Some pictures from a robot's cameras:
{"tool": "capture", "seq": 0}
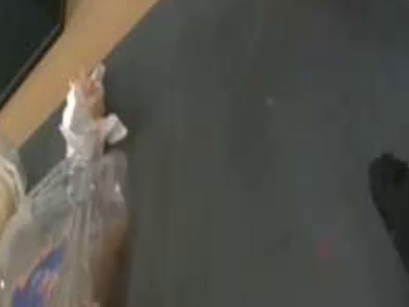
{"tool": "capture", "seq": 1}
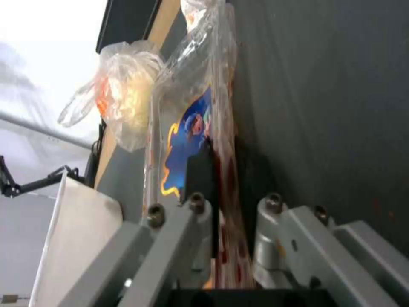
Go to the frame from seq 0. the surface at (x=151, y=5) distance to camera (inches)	18
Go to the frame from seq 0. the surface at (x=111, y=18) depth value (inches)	20
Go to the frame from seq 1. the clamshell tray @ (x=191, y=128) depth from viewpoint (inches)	6
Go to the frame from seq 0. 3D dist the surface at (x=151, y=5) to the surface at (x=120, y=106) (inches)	4
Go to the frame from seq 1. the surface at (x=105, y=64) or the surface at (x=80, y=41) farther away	surface at (x=80, y=41)
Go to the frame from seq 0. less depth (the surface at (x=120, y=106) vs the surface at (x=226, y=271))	surface at (x=226, y=271)
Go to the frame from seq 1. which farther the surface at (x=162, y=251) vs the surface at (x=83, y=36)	surface at (x=83, y=36)
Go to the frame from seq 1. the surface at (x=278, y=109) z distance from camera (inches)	5
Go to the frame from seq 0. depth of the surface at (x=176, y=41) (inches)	15
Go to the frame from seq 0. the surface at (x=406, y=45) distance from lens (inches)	9
